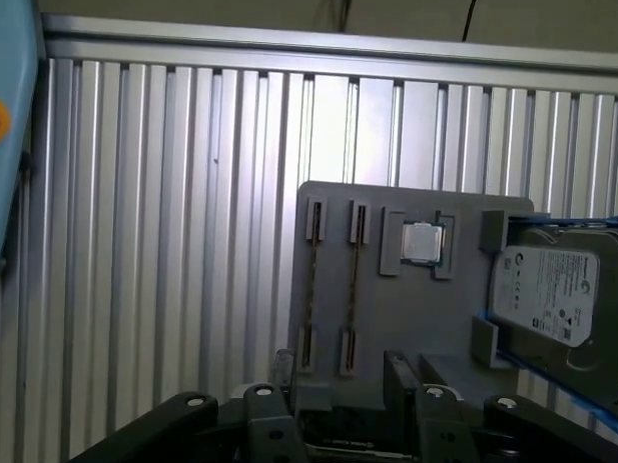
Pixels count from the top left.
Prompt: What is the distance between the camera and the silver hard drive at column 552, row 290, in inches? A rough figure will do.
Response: About 10 inches

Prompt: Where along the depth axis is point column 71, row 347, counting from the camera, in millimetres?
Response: About 347 millimetres

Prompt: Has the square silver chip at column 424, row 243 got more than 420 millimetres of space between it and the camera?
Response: No

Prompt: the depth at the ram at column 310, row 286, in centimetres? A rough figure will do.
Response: About 34 centimetres

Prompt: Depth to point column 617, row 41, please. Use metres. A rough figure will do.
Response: About 0.37 metres

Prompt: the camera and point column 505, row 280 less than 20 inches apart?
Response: Yes

